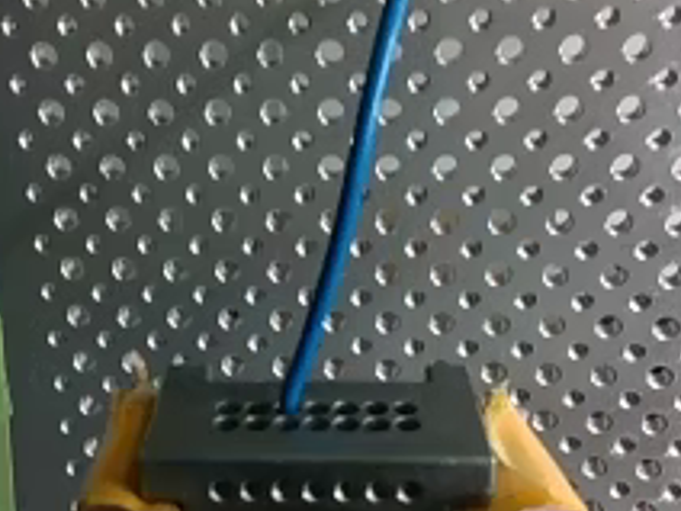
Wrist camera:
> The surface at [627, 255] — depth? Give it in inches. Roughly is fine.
14
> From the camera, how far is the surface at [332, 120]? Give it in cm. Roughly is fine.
34
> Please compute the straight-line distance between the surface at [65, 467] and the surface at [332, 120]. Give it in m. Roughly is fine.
0.18
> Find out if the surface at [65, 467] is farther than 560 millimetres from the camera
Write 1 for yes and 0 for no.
0
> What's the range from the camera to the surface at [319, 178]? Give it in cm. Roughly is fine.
34
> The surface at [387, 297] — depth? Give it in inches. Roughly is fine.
14
